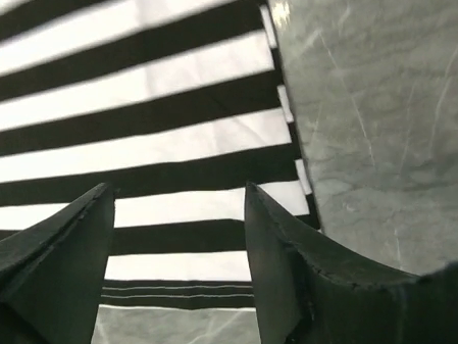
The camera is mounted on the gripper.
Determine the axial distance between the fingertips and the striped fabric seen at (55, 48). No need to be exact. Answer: Approx. 13 centimetres
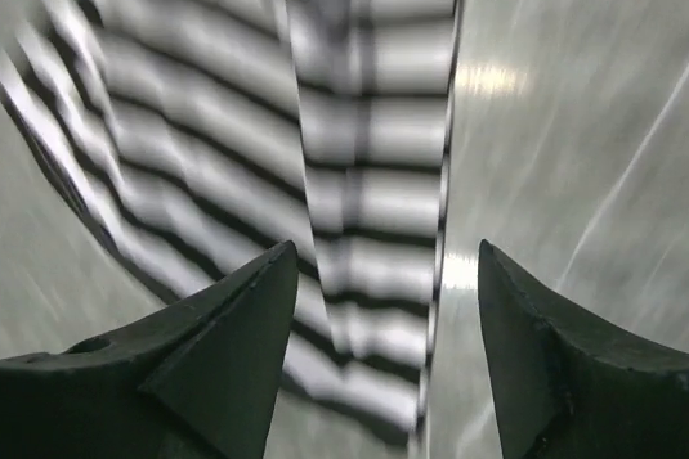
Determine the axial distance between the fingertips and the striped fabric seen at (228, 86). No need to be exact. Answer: Approx. 18 centimetres
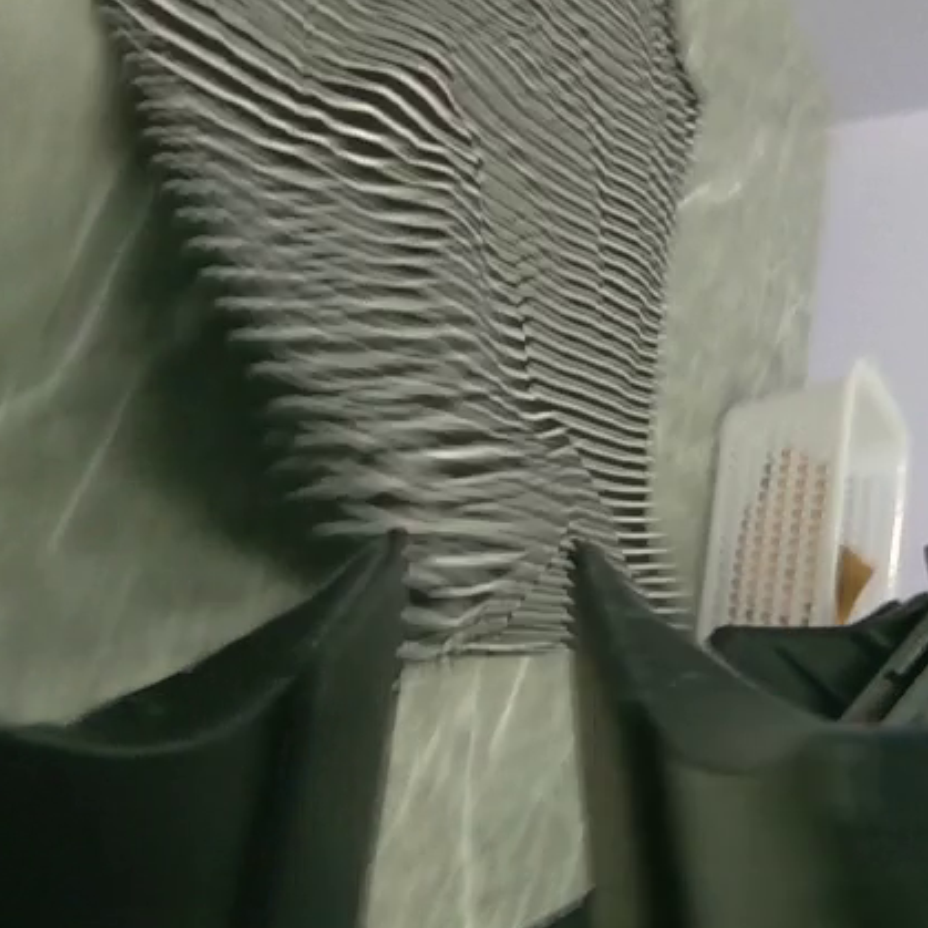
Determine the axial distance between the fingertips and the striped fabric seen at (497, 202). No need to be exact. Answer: Approx. 26 centimetres
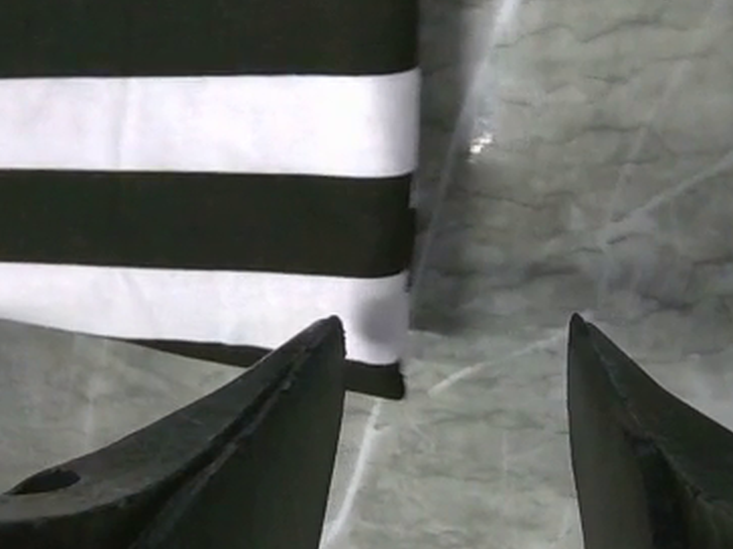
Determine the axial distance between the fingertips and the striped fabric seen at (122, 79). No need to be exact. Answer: Approx. 5 centimetres
